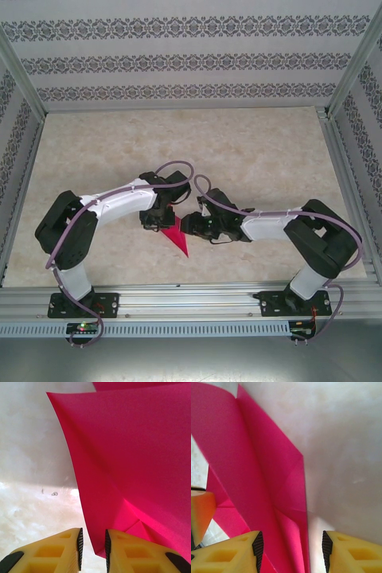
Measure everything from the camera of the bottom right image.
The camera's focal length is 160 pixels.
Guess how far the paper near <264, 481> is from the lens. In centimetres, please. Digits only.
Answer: 13.0
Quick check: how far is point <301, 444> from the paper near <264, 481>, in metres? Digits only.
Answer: 0.048
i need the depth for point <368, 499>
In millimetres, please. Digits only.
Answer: 76
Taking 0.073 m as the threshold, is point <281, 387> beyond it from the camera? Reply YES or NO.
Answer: YES.
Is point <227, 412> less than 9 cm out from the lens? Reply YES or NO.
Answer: NO.
